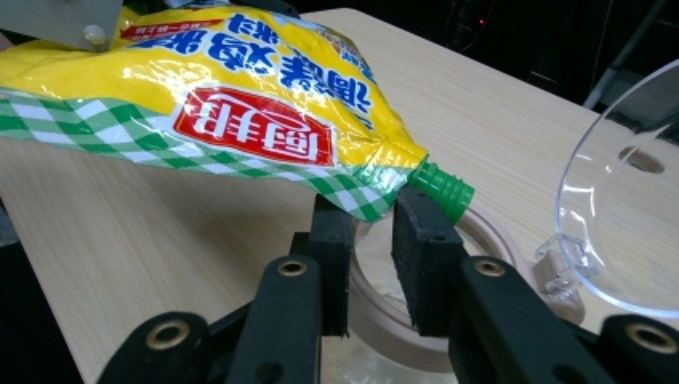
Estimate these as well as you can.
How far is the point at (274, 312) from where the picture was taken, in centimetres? Roughly 5.8 cm from the viewpoint.
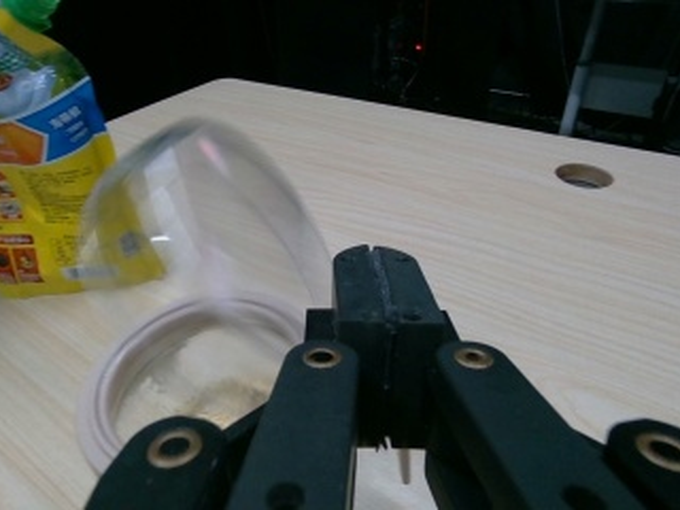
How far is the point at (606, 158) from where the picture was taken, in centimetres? Roughly 46.1 cm from the viewpoint.
